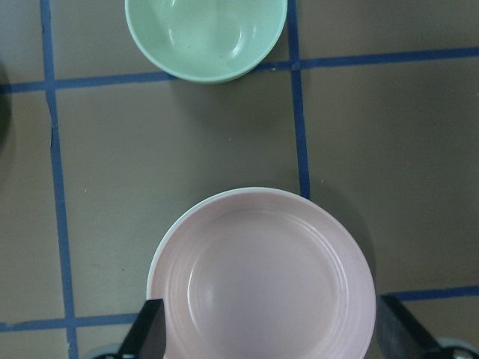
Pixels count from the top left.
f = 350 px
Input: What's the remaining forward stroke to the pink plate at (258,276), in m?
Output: 0.171 m
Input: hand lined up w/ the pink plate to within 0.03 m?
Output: No
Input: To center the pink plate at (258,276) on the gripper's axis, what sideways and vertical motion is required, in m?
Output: Right: 0.003 m, down: 0.055 m
